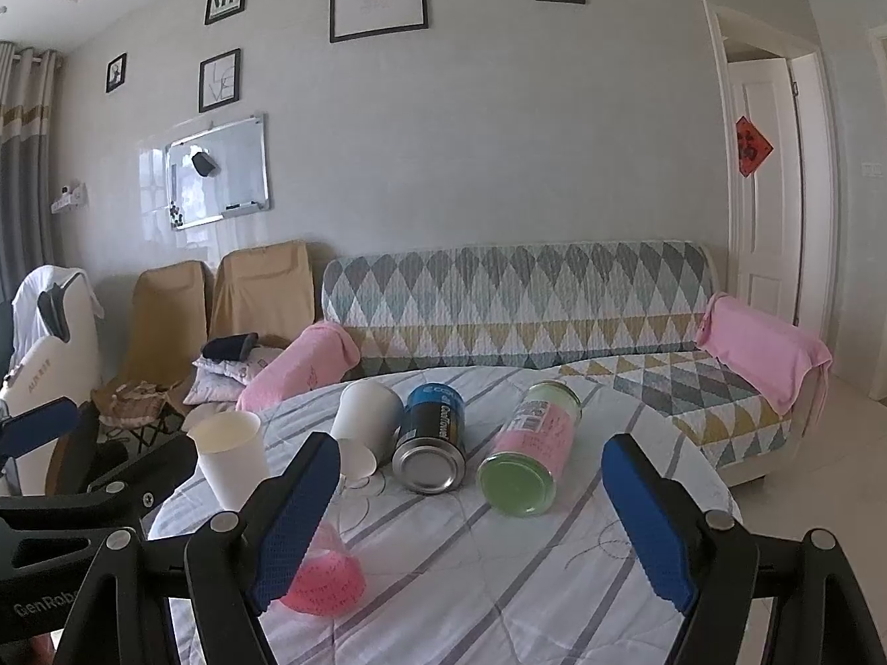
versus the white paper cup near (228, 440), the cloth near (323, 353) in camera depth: farther
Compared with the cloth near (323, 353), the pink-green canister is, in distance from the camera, closer.
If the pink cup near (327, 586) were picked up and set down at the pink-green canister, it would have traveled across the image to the right.
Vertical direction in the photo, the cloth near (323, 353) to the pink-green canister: down.
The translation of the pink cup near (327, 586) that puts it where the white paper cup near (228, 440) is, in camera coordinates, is 11.3 cm left, 6.9 cm up and 8.2 cm forward.
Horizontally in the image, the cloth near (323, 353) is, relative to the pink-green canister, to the left.
